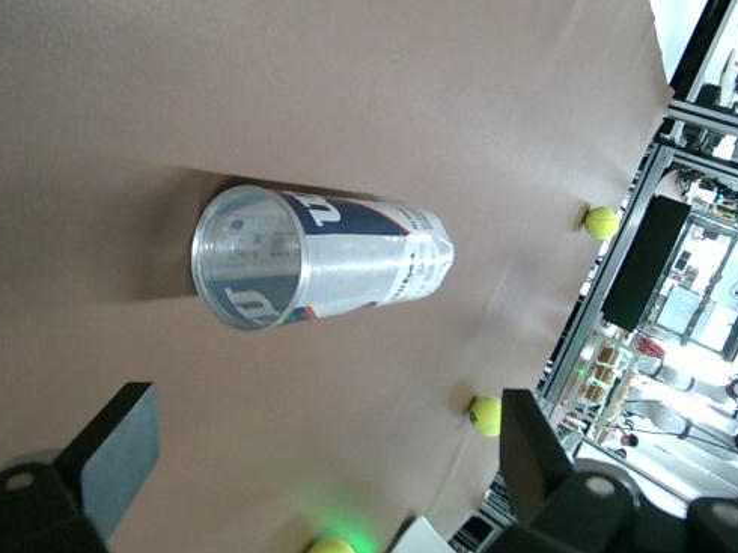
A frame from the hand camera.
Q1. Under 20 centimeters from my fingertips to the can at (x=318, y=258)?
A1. Yes.

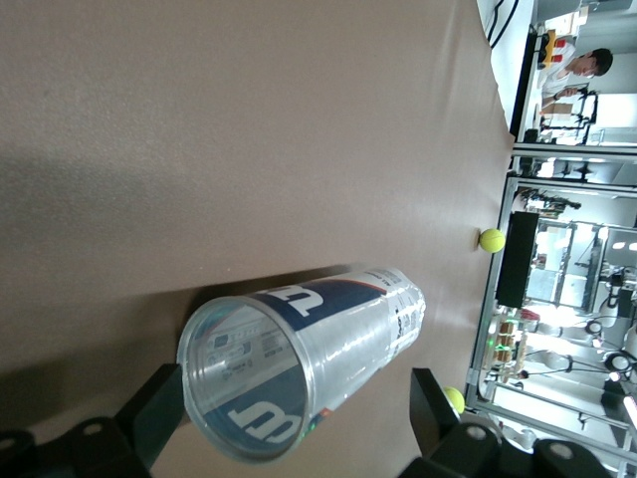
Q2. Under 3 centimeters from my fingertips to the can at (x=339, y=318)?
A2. No.

